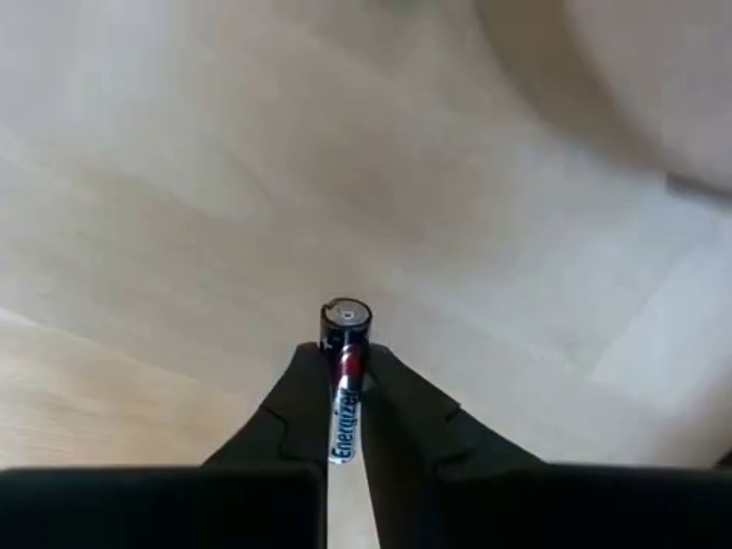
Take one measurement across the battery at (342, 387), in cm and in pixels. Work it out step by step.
True size ≈ 3.3 cm
Opposite edges: (339, 463), (347, 298)
Size in the image = √((347 − 339)² + (463 − 298)²) = 165 px
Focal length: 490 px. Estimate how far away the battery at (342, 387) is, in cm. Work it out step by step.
Depth = focal length × true size / size in the image = 490 × 3.3 / 165 = 9.8 cm
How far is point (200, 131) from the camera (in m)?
0.112
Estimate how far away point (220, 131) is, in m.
0.112
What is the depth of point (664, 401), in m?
0.147
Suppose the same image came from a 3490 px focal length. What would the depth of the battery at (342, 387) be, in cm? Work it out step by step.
Depth = focal length × true size / size in the image = 3490 × 3.3 / 165 = 69.8 cm
